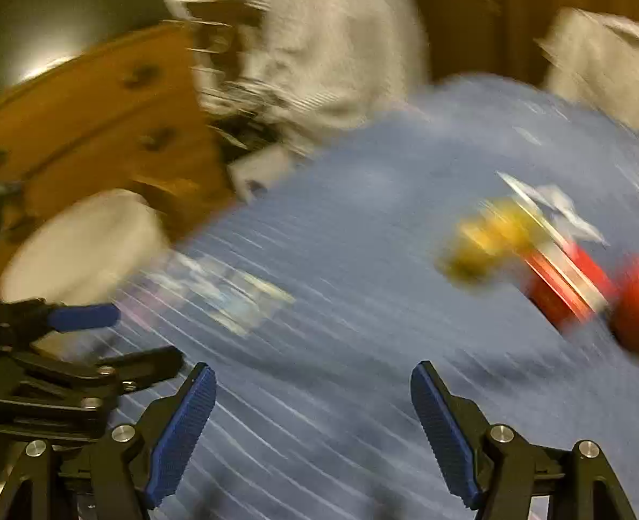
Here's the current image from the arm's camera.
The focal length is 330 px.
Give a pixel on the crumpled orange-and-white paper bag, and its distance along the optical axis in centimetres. No crumpled orange-and-white paper bag in view, so I can't say.
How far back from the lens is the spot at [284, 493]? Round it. 14 cm.
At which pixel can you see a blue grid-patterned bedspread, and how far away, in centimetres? [341, 247], 30 cm
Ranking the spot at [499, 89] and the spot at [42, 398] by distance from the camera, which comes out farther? The spot at [499, 89].
